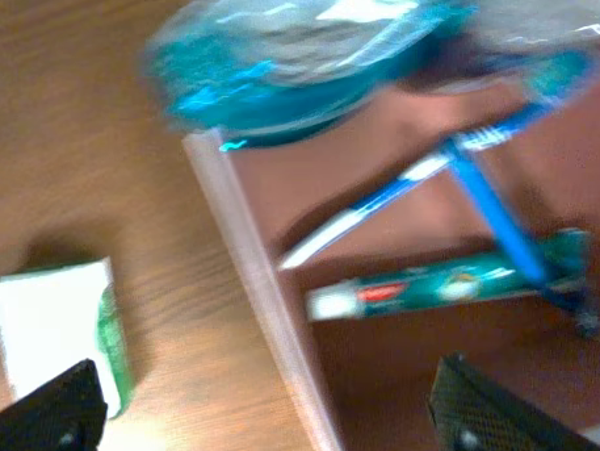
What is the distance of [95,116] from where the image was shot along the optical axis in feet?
0.76

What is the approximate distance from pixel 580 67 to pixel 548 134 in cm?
3.5

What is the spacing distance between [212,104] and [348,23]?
0.118 feet

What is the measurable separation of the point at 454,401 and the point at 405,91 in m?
0.18

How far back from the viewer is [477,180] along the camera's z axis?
0.23m

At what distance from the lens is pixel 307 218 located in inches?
9.37

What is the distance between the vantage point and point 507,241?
23.4cm

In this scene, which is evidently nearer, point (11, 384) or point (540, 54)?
point (540, 54)

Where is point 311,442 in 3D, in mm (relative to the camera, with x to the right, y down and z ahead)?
(7, 131, 257)

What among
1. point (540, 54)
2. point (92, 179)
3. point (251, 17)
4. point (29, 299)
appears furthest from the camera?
point (92, 179)

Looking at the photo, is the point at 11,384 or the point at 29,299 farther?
the point at 11,384

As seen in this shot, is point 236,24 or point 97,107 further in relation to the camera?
point 97,107

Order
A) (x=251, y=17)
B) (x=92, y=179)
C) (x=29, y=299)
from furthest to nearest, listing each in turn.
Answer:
(x=92, y=179) → (x=29, y=299) → (x=251, y=17)

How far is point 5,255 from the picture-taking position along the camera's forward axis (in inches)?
9.49

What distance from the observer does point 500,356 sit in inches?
9.54

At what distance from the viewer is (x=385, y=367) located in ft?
0.81

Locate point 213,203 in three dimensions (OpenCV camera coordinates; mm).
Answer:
(-49, -13, 239)

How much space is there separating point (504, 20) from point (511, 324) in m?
0.17

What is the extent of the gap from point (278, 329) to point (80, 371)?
86 millimetres

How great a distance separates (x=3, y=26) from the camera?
0.740 ft

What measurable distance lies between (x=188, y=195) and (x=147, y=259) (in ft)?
0.15

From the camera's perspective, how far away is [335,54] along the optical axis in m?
0.10

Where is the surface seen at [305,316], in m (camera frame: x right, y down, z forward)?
(0.003, 0.052, 0.244)
